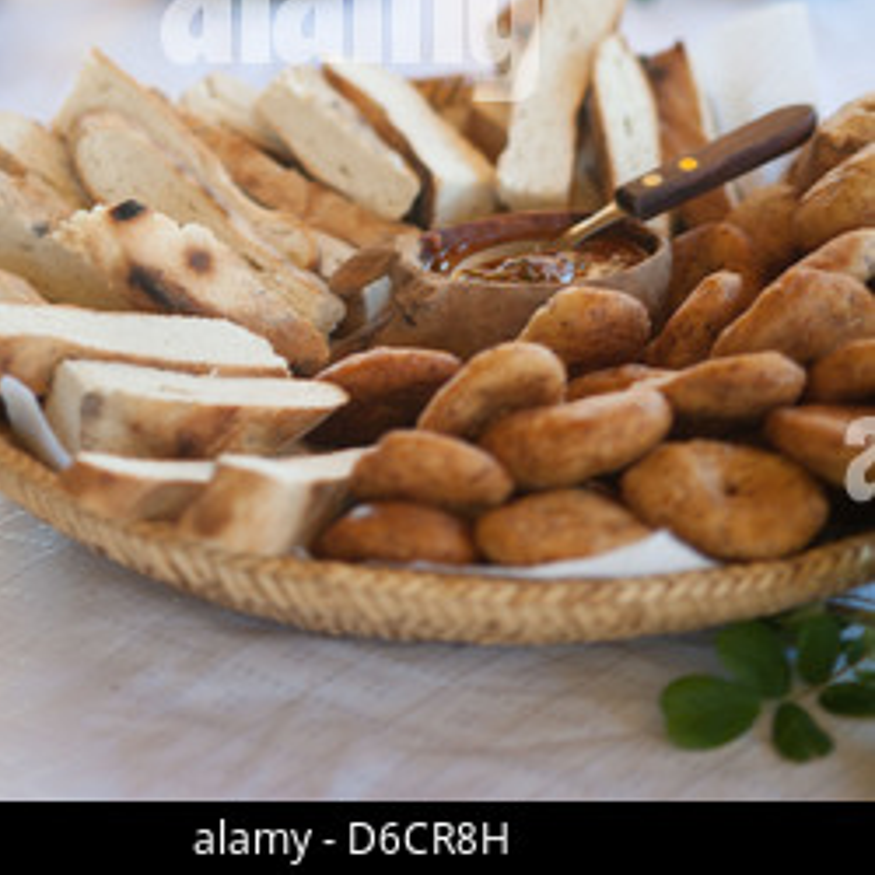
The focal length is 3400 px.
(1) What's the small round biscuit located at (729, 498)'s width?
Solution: 6.0 cm.
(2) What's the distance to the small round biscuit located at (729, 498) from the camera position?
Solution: 96.8 cm.
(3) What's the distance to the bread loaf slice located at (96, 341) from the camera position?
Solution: 101.2 cm.
